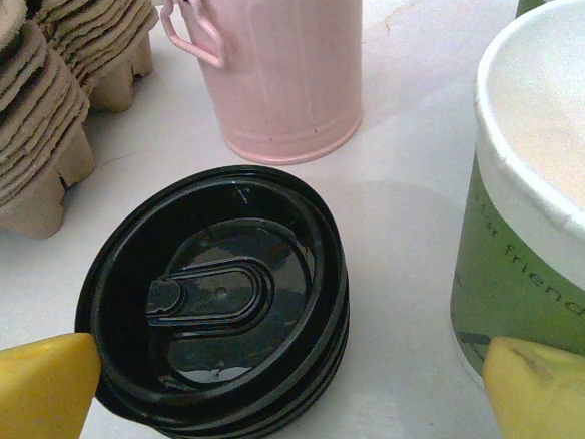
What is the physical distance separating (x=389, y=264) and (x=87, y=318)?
12.4cm

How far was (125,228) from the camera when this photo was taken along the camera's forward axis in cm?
14.8

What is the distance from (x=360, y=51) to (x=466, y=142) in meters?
0.077

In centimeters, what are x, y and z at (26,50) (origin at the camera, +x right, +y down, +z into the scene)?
(-12.0, -7.6, 17.4)

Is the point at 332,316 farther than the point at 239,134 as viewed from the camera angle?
No

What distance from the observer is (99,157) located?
25.5 cm

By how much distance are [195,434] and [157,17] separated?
264 millimetres

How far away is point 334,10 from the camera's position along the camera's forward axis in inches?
6.65

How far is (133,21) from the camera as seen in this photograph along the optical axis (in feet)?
0.808

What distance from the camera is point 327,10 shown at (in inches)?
6.55

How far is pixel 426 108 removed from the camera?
0.239 m

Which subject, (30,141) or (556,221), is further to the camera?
(30,141)

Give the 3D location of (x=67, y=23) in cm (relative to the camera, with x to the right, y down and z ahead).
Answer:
(-12.3, -10.7, 21.0)

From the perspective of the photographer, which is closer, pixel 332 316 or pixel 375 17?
pixel 332 316

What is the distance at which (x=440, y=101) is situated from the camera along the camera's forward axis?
241mm

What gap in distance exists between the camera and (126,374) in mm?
116

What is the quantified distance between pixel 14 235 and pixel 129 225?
123 mm

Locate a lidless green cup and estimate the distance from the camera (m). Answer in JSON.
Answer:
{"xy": [529, 224], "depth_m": 0.068}
